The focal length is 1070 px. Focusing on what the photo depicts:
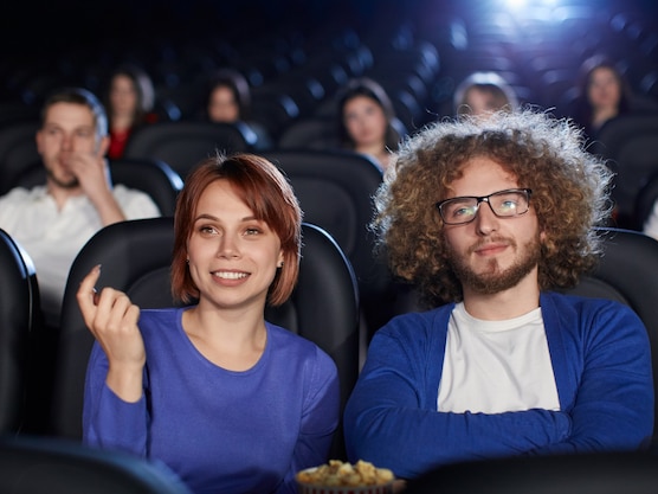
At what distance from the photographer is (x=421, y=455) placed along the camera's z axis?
1.65m

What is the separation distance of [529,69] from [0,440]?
27.7 ft

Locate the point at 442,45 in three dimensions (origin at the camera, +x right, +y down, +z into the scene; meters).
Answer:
(1.19, -2.12, 11.29)

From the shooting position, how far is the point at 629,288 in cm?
195

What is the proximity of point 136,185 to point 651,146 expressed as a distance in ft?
6.21

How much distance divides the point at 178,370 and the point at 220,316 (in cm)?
12

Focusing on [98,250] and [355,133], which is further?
[355,133]

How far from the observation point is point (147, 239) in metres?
2.01

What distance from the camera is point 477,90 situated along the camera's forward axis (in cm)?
463

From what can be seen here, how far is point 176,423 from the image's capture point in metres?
1.70

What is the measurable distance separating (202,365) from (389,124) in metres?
2.88

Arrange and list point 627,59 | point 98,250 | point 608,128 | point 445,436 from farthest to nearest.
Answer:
1. point 627,59
2. point 608,128
3. point 98,250
4. point 445,436

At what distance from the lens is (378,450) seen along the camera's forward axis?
1687 mm

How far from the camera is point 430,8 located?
50.5 ft

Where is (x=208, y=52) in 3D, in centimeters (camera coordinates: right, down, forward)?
(-116, -187, 1030)

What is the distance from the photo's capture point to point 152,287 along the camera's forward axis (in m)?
2.03

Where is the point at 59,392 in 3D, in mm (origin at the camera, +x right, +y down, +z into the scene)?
(-472, 255, 1878)

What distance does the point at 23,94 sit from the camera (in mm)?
6733

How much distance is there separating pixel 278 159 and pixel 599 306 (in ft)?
4.13

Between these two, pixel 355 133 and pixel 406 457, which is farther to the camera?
pixel 355 133

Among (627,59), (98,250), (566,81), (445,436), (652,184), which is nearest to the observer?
(445,436)

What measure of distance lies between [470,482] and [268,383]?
3.49ft
